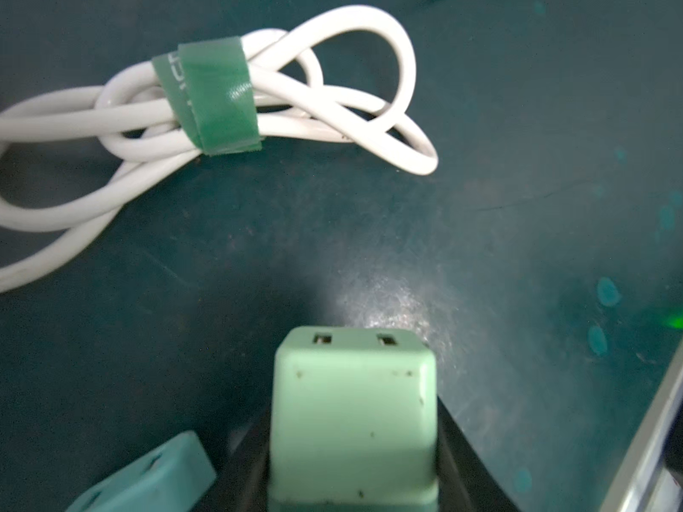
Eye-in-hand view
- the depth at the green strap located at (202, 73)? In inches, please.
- 3 in
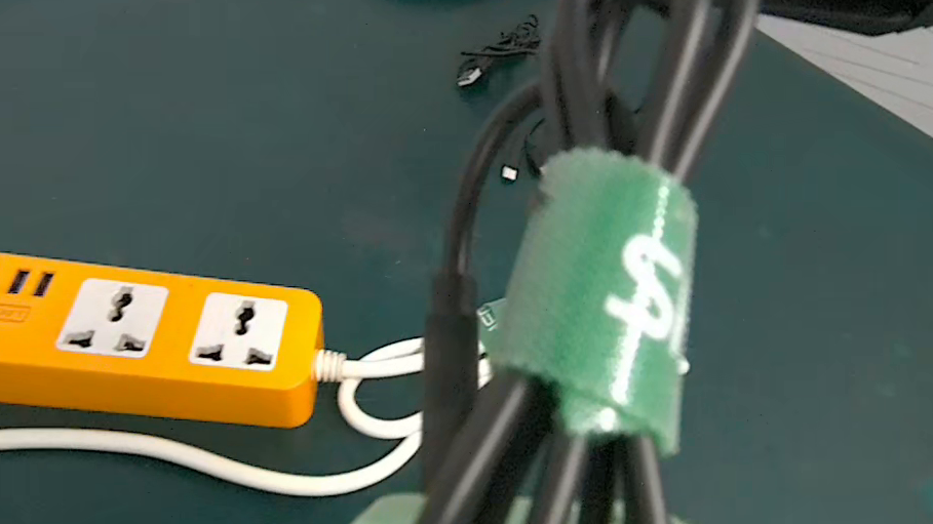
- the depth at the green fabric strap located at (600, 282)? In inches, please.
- 3 in
